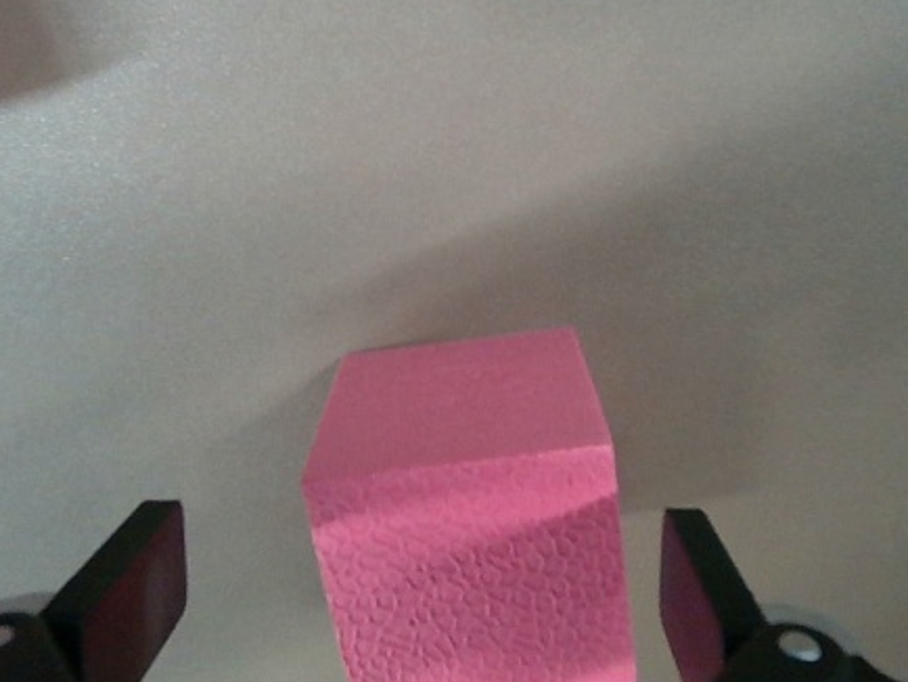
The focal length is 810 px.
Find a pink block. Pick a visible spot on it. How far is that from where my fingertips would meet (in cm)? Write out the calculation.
Where the fingertips would meet: pixel (424, 547), depth ≈ 16.4 cm
Pink block: pixel (461, 473), depth ≈ 15.3 cm
Forward = object depth - fingertip depth = 15.3 - 16.4 = -1.1 cm
Right of the fingertips ≈ 0.8 cm
Down from the fingertips ≈ -1.8 cm
Distance = √(forward² + right² + down²) = √((-1.1)² + 0.8² + (-1.8)²) = 2.3 cm
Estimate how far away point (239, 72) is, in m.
0.188
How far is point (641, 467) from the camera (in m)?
0.219
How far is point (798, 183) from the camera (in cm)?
19.6
